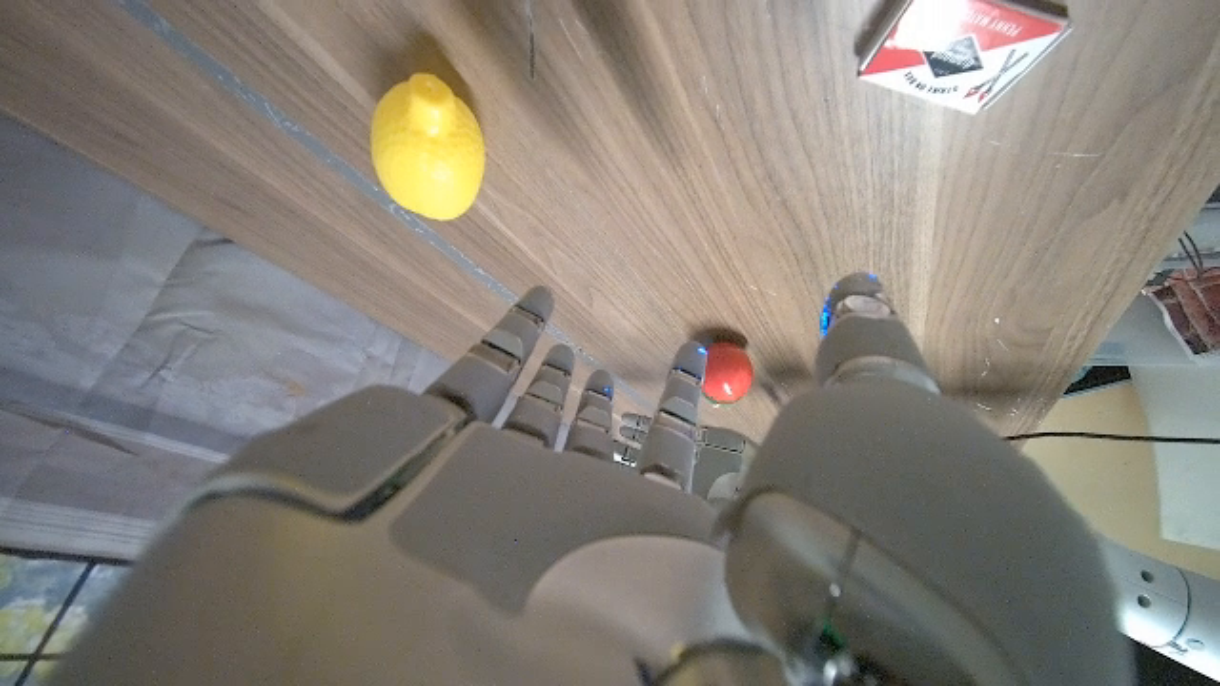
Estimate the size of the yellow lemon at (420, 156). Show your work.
True size ≈ 6.0 cm
Edges: (387, 190), (468, 109)
Size in the image = √((468 − 387)² + (190 − 109)²) = 115 px
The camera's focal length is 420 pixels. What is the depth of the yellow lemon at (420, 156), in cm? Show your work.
Distance = focal length × true size / size in the image = 420 × 6.0 / 115 = 21.9 cm
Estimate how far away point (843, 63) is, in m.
0.185
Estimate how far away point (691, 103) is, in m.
0.215
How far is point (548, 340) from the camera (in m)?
0.519
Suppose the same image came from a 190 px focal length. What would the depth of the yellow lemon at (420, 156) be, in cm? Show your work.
Distance = focal length × true size / size in the image = 190 × 6.0 / 115 = 9.9 cm
